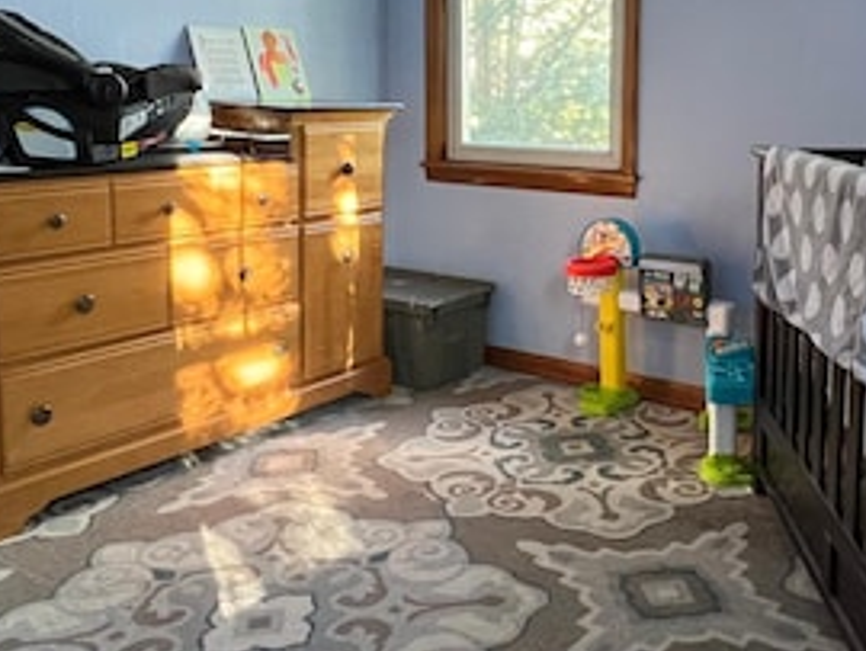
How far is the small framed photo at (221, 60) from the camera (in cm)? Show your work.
Opposite edges: (212, 25), (232, 105)
True span ≈ 26.8 cm
Span in the image = √((232 − 212)² + (105 − 25)²) = 82 px
Focal length ≈ 940 px
Distance from the camera = focal length × true span ÷ span in the image = 940 × 26.8 ÷ 82 = 307.2 cm
